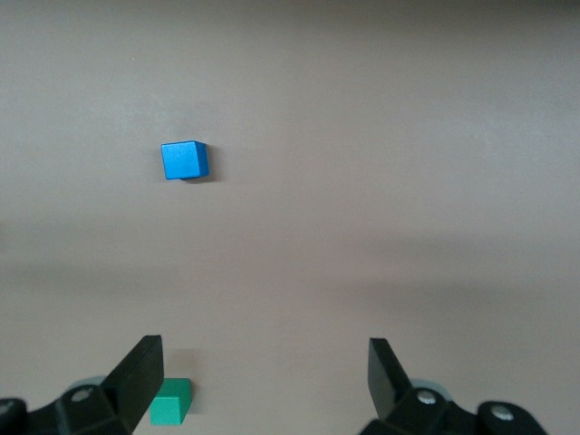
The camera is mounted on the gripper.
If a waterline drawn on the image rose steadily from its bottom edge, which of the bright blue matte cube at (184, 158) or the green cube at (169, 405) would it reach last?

the bright blue matte cube

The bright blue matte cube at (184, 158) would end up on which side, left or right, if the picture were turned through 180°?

right

